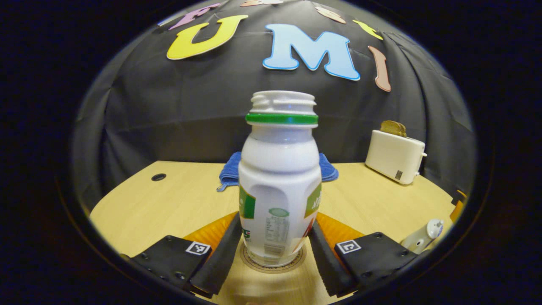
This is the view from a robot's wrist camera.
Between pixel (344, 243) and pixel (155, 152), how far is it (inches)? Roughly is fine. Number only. 25
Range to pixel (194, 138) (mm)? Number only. 410
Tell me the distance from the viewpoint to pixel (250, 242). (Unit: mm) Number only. 96
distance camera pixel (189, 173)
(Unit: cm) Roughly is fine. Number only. 38
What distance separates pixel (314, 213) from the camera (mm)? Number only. 87
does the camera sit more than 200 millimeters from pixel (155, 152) yes
